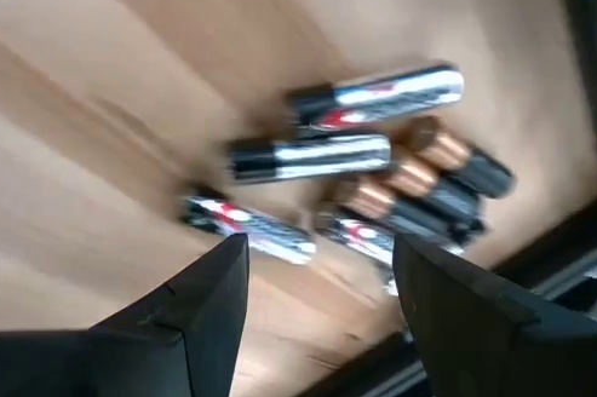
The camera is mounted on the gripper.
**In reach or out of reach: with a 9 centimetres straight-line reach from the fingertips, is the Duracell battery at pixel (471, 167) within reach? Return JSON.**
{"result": true}

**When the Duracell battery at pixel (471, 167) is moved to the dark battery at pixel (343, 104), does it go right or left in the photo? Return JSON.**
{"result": "left"}

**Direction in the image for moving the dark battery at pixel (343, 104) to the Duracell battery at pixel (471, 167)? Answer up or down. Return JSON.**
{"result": "down"}

